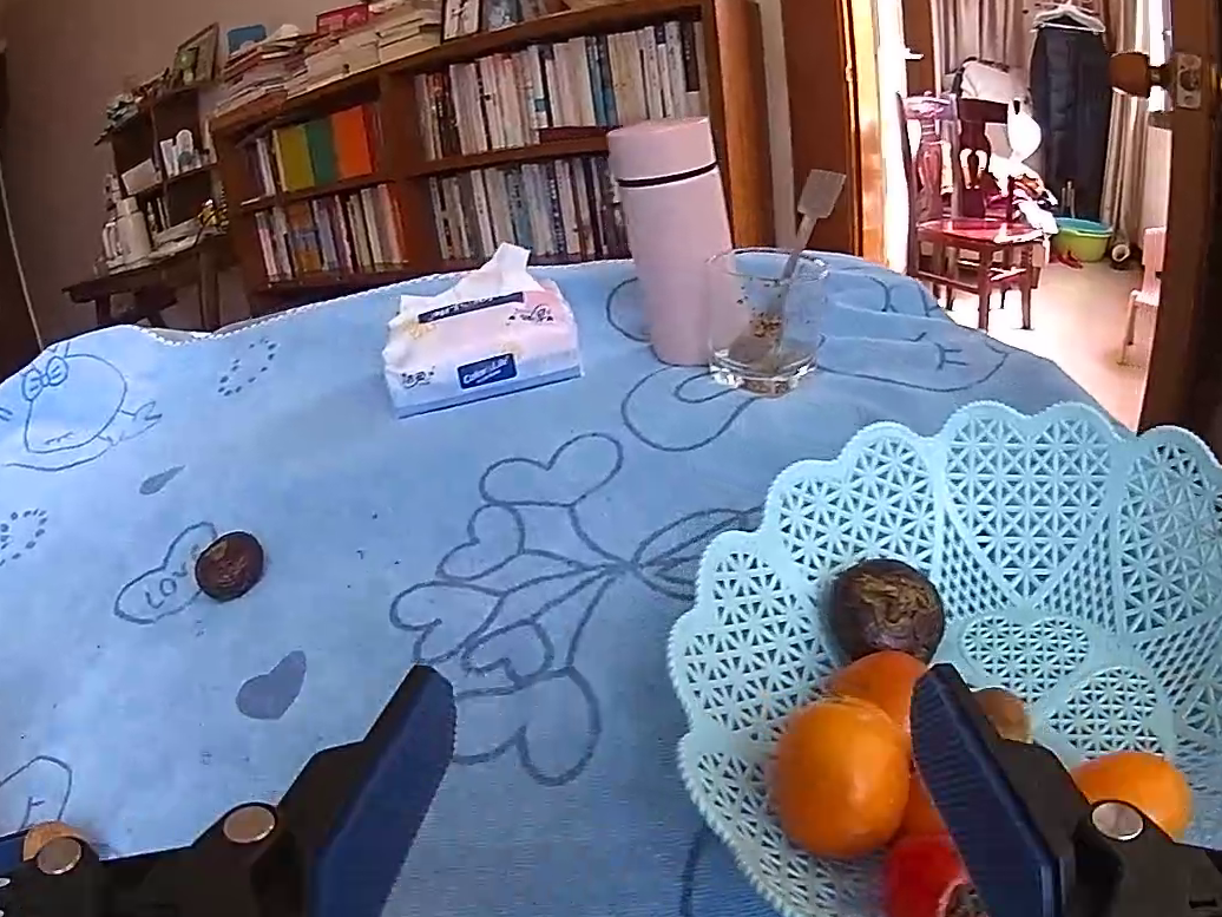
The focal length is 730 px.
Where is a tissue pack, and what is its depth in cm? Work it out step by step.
Pixel: (497, 334)
Endpoints: (385, 347), (567, 304)
Span in pixels = sqrt((567 - 385)**2 + (347 - 304)**2) = 187 px
Actual span ~ 12.1 cm
Distance = focal length * actual span / span in pixels = 730 * 12.1 / 187 = 47.2 cm
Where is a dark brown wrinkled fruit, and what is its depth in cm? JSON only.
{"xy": [884, 607], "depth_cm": 22.4}
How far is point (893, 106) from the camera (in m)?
2.32
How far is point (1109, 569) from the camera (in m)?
0.23
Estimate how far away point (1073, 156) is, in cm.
357.7
